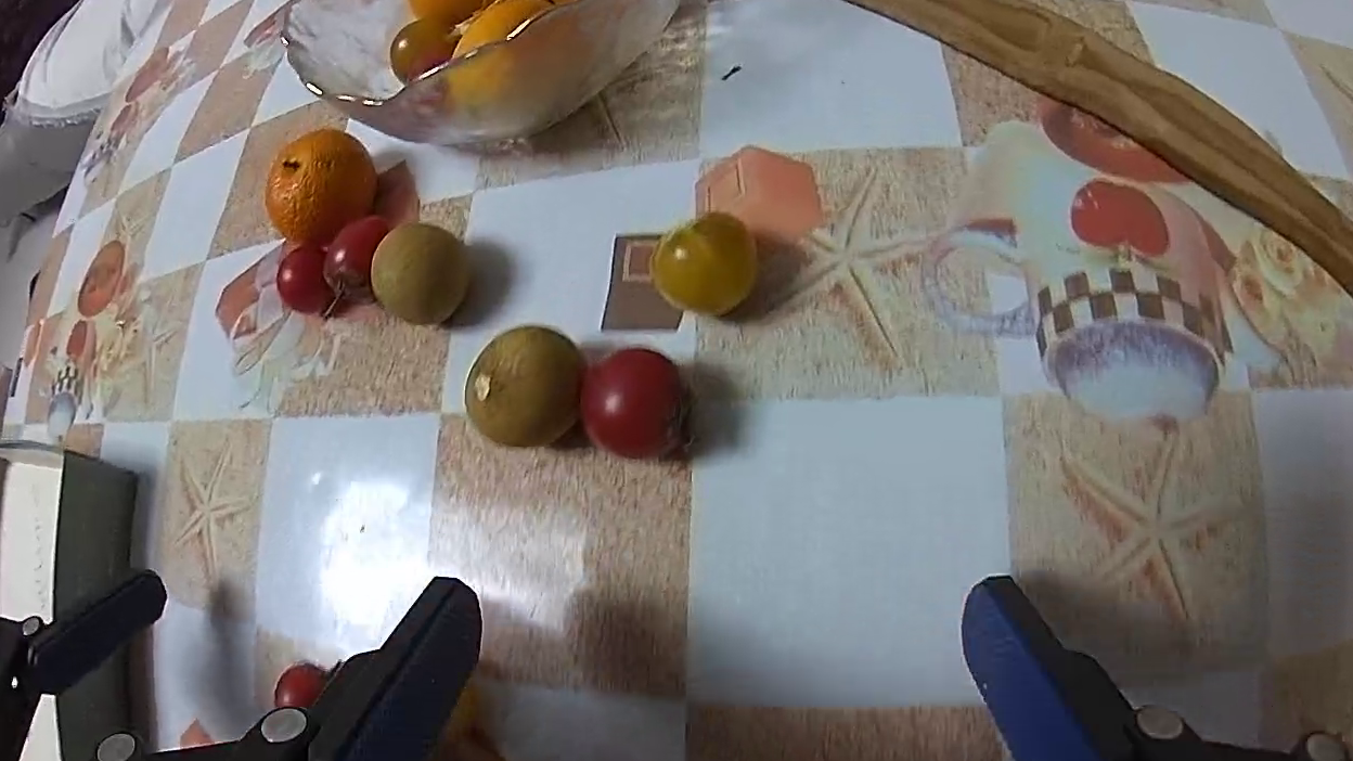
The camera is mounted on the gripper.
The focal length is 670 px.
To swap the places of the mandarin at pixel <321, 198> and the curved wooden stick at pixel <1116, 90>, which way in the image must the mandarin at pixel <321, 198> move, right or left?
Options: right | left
right
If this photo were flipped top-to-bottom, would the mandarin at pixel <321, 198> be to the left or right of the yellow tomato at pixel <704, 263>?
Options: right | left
left
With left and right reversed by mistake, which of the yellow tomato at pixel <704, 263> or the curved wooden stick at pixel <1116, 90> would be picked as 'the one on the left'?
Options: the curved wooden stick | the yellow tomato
the curved wooden stick
